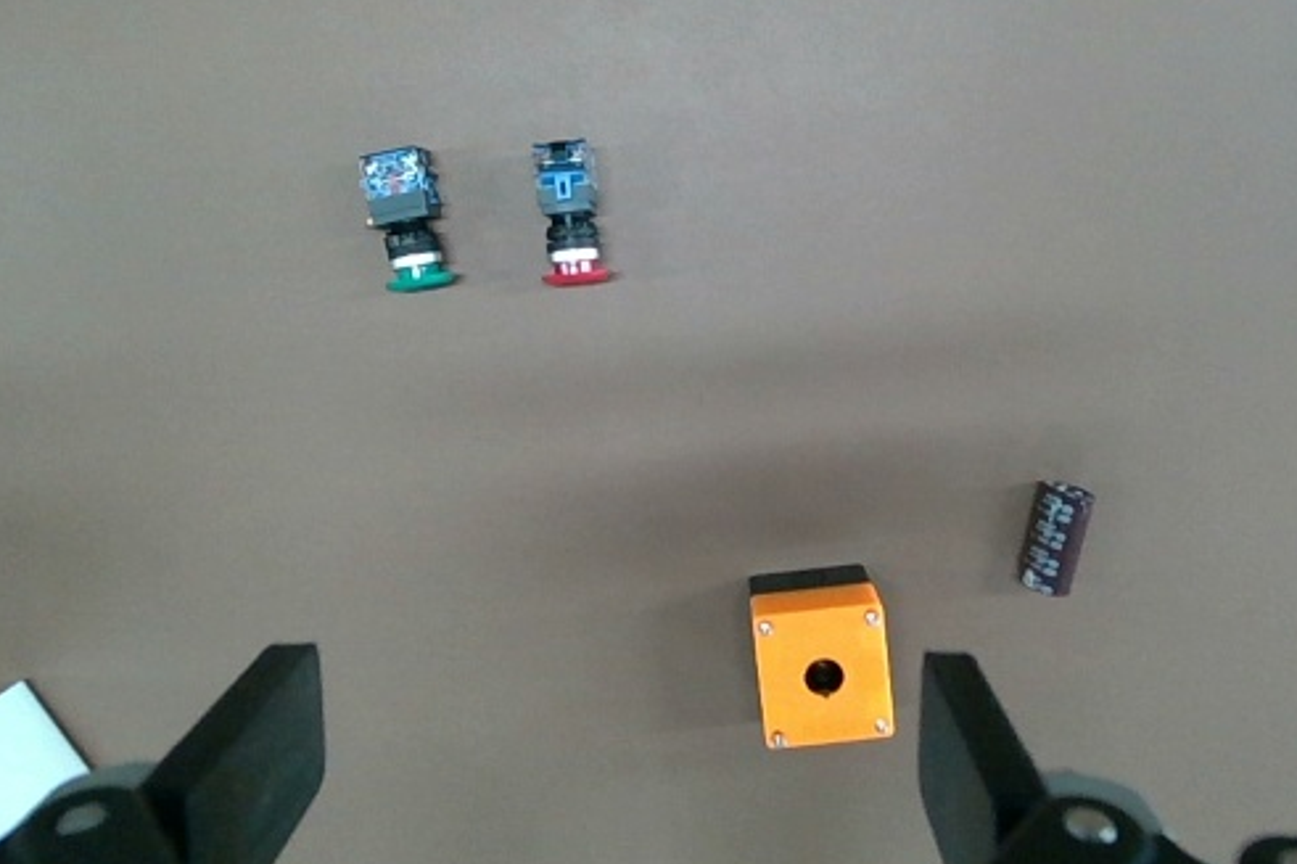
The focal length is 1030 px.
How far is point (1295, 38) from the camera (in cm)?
58.5
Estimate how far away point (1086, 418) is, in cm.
61.1
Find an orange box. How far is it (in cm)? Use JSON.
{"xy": [817, 619], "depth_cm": 56.2}
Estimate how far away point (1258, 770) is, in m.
0.64
